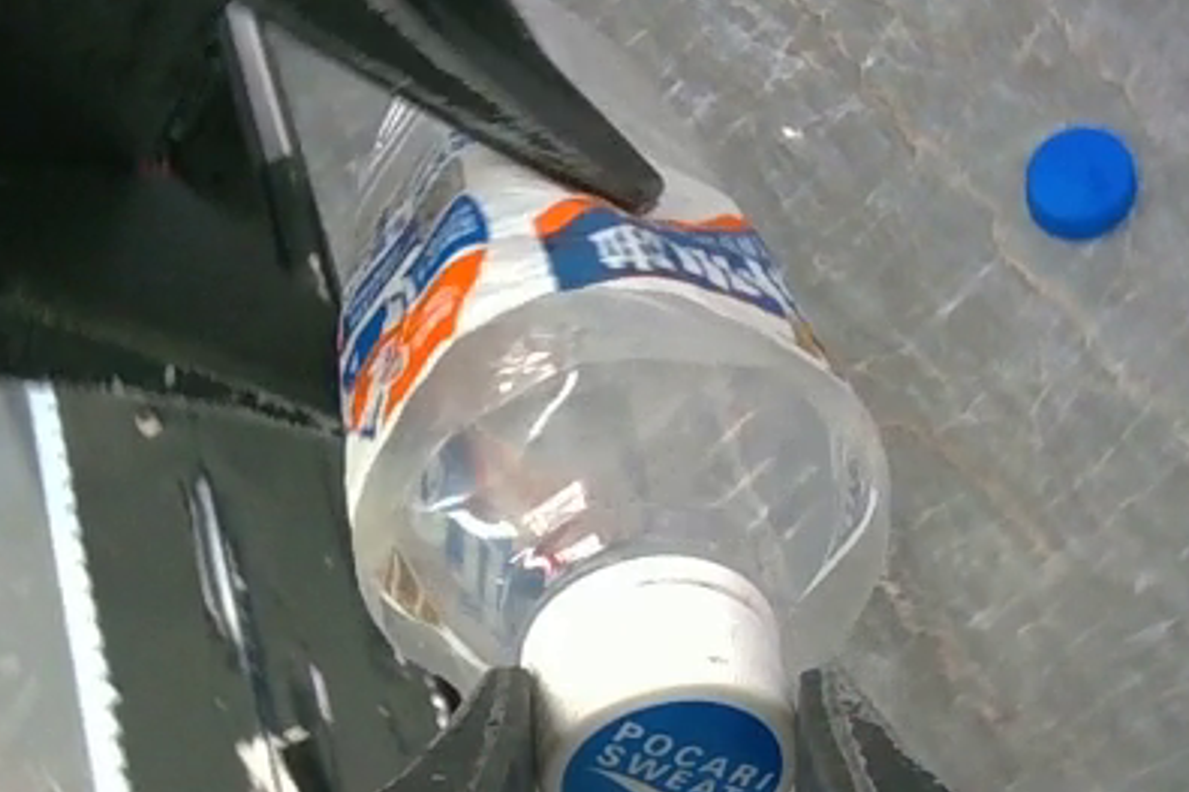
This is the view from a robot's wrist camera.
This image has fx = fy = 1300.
Operator: Compared with the bottle, is the blue cap at (1079, 164) down or up in the picture?
Robot: up
Operator: To get the blue cap at (1079, 164) over to the bottle, would it have to go right or left in the image?
Robot: left
Operator: Can you confirm whether the blue cap at (1079, 164) is narrower than 1cm?
Robot: no
Operator: Along the camera's depth axis, is the blue cap at (1079, 164) closer or farther than the bottle?
Robot: farther
